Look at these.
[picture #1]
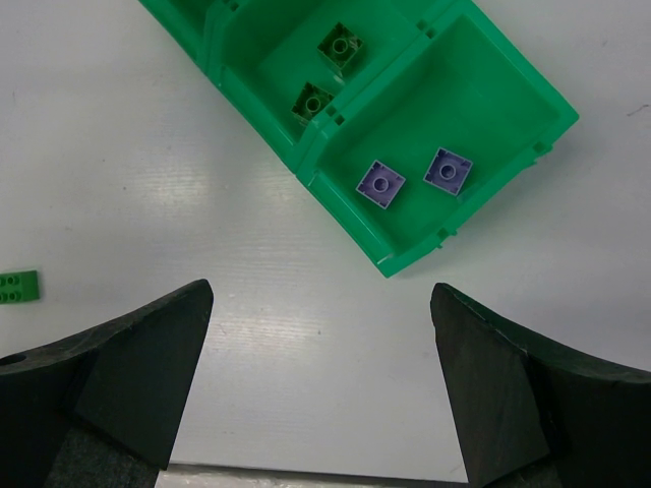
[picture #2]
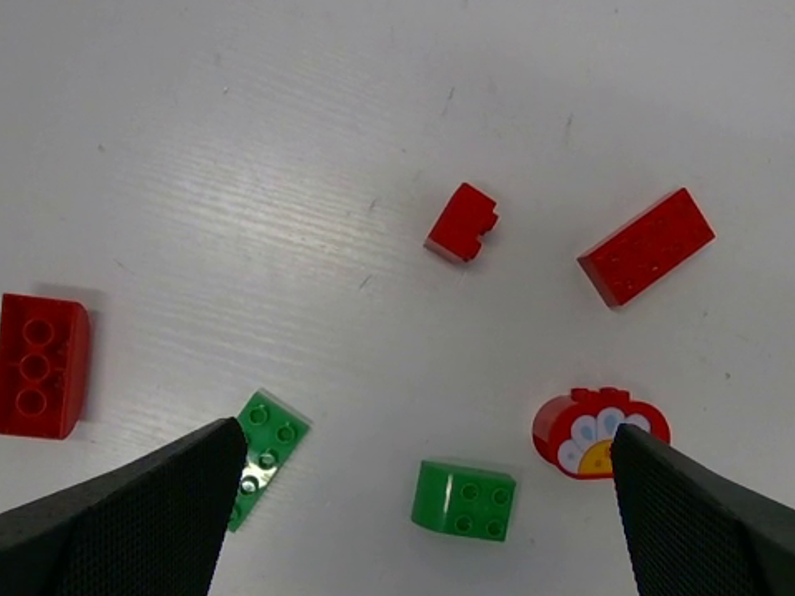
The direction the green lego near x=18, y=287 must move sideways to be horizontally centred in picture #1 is right.
